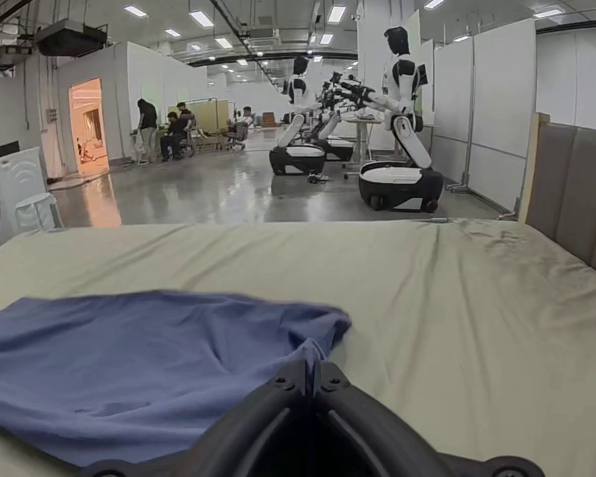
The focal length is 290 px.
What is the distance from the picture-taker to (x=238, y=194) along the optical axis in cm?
316.1

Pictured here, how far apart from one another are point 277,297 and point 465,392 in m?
0.323

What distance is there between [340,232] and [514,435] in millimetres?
600

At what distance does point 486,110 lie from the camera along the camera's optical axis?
2.355 metres

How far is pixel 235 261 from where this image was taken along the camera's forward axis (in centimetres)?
60.6

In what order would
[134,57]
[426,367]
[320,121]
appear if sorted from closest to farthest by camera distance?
[426,367], [320,121], [134,57]

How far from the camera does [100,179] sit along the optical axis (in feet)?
16.171

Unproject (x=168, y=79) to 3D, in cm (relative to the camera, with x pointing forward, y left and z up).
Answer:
(657.0, 354.8, 432.0)

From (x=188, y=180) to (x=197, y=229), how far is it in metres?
3.646

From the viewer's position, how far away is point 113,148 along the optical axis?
6.212 meters

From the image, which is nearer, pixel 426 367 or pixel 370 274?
pixel 426 367

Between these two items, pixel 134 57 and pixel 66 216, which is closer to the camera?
pixel 66 216

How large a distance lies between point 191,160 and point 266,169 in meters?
2.372

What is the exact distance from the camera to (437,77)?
3.303m

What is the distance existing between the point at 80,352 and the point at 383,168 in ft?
7.810

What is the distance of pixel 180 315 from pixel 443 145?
153.74 inches

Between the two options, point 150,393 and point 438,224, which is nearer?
point 150,393

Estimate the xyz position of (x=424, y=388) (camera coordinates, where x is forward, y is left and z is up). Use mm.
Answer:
(289, -149, -178)

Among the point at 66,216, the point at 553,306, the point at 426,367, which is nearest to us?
the point at 426,367

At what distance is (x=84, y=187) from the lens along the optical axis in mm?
4425

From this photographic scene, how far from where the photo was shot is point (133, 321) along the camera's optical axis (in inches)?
15.69

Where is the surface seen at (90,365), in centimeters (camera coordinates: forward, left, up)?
(29.5, 27.9, -16.8)

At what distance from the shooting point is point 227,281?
530mm
